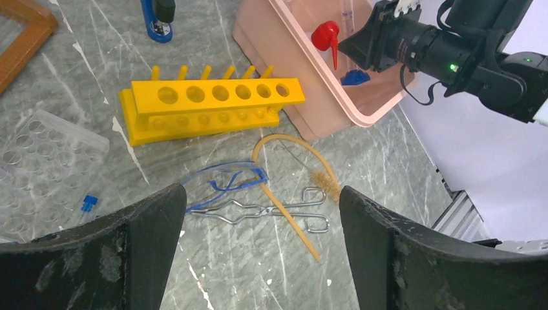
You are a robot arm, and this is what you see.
1. Would the gripper have to move left or right to meet the small blue-capped vial near (x=88, y=203)?
Left.
2. how much further forward from the gripper tips to the small blue-capped vial near (x=88, y=203)
Around 7.4 cm.
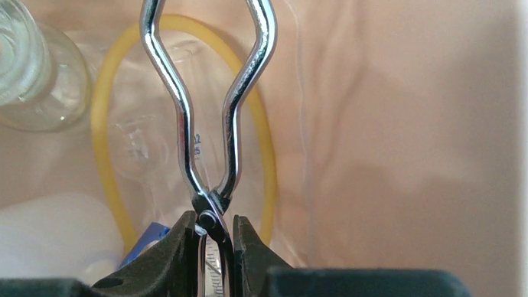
3. Would the gripper have to move left or right to meet the yellowish tubing near (x=98, y=106)?
Left.
4. how much further forward from the gripper tips to the yellowish tubing near (x=98, y=106)
Around 6.1 cm.
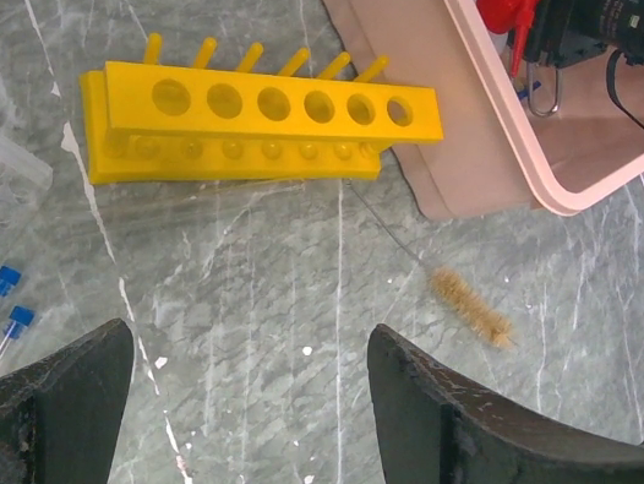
5. Would the gripper have to move left or right to meet the bristle brush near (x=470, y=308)?
Right.
6. how much further forward from the gripper tips to the bristle brush
Around 19.3 cm.
